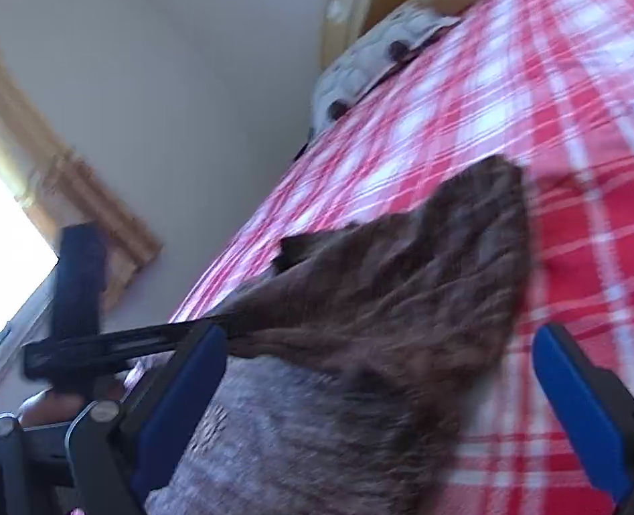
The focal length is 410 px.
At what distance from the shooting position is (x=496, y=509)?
126 mm

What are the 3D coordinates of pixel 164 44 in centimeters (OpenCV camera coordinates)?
(-86.1, -110.4, 189.1)

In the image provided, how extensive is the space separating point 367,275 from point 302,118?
1846mm

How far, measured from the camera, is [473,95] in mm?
492

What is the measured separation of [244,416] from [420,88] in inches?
26.10

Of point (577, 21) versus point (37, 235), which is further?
point (37, 235)

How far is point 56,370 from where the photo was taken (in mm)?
221

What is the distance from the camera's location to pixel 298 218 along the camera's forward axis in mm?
671

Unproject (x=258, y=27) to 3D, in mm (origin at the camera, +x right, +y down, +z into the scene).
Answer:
(-313, -1081, 1730)

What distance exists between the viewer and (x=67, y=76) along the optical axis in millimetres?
1513

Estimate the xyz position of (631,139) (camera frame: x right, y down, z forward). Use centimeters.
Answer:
(20.2, -7.2, 20.0)

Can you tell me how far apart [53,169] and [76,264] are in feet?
4.62

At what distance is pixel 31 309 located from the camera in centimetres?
129.0

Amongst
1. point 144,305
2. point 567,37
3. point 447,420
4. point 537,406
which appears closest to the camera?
point 537,406

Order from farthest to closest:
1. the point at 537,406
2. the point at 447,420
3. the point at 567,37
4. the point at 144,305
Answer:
the point at 144,305 > the point at 567,37 > the point at 447,420 > the point at 537,406

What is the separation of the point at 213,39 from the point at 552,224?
2.12 m

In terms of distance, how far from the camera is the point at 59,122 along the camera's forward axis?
1457 mm

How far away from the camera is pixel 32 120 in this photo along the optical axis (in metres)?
1.29

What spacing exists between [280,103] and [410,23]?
40.76 inches

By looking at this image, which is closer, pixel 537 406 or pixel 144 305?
pixel 537 406

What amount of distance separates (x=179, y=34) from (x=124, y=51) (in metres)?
0.37

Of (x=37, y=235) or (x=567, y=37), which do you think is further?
(x=37, y=235)

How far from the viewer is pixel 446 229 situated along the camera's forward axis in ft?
0.88
